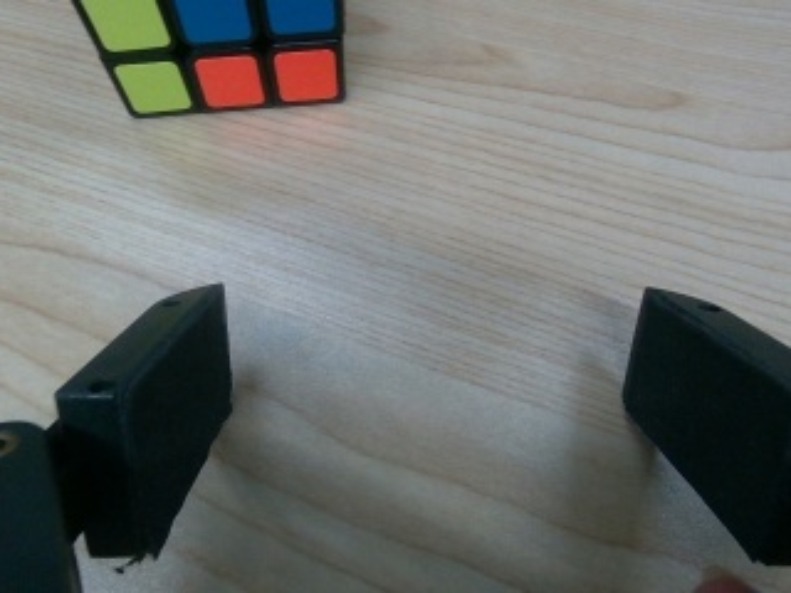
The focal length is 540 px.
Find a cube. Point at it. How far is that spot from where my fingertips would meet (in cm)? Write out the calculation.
Where the fingertips would meet: pixel (417, 327), depth ~ 11.2 cm
Cube: pixel (203, 55), depth ~ 12.2 cm
Forward = object depth - fingertip depth = 12.2 - 11.2 = 1.0 cm
Right of the fingertips ~ -4.8 cm
Down from the fingertips ~ -6.1 cm
Distance = sqrt(forward**2 + right**2 + down**2) = sqrt(1.0**2 + (-4.8)**2 + (-6.1)**2) = 7.8 cm
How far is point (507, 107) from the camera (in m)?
0.14
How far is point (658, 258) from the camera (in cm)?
11.6
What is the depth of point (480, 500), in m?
0.09
